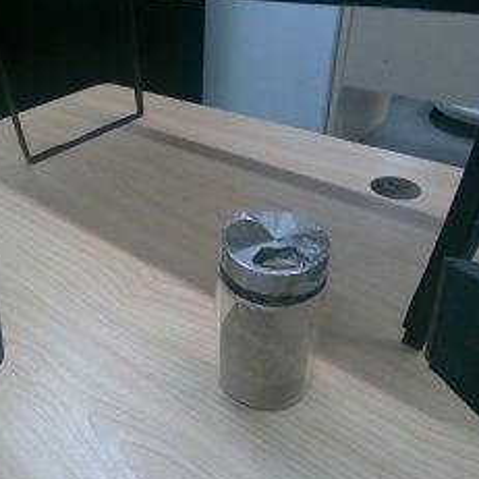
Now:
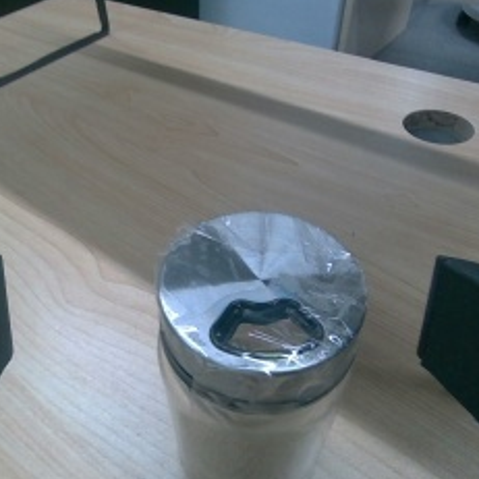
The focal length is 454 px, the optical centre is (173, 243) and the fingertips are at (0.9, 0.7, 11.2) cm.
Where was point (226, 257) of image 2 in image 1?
[258, 229]
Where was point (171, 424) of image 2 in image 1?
[212, 363]
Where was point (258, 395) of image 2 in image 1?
[277, 290]
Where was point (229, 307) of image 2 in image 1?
[260, 250]
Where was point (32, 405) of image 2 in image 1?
[114, 356]
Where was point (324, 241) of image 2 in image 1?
[309, 225]
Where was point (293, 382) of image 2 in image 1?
[294, 281]
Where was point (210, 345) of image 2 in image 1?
[253, 264]
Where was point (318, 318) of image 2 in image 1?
[306, 254]
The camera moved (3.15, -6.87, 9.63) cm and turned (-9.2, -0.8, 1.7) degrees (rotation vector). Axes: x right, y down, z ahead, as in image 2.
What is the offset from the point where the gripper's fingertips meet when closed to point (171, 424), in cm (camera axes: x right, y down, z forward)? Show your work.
Match in image 1: (212, 363)
Lens distortion: small
Without the rotation = (212, 363) rotated by (9.2, 0.8, -1.7) degrees = (220, 286)
Shift in y = 286 - 424 = -138 px
Pixels from centre = 286 - 243 = 43 px
Depth = (focal length * move down - pixels from centre * move ahead) / shift = (454 * (-6.87) - 43 * 9.63) / (-138) = (-3118.98 - 414.09) / (-138) = -3533.07 / (-138) = 25.6 cm
Right of the camera = (x - centre x) * depth / focal length = (171 - 173) * 25.6 / 454 = -0.1 cm
Down from the camera = (y - centre y) * depth / focal length = (424 - 243) * 25.6 / 454 = 10.2 cm
Offset = (right, down, depth) - fingertips = (-0.1, 10.2, 25.6) - (0.9, 0.7, 11.2) = (-1.0, 9.5, 14.4) cm
Between the fingers? no
